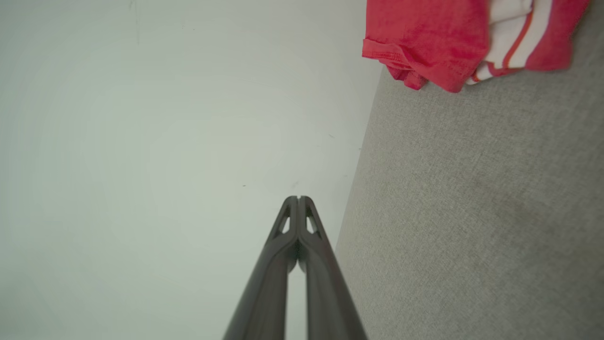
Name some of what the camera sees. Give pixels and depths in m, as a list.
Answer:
- garment (425, 33): 0.134 m

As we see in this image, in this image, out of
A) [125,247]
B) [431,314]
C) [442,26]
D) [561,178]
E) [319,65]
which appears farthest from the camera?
[125,247]

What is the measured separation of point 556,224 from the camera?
9.4cm

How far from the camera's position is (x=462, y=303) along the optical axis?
0.138 metres

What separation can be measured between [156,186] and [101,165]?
0.108 meters

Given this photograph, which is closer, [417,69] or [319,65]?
[417,69]

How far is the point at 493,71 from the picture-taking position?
112 millimetres

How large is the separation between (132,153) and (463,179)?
0.452m

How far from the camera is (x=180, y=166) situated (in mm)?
393

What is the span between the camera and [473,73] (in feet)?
0.408

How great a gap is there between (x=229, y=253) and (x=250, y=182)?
0.161m

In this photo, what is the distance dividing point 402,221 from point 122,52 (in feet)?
1.439

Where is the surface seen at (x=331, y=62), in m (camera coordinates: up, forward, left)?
(0.167, 0.359, -0.046)

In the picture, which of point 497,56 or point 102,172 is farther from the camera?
point 102,172

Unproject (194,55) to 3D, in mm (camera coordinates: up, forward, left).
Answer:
(171, 342, 159)

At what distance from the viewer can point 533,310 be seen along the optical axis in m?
0.100

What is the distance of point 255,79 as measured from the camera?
0.355 meters

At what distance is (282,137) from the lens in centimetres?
38.5
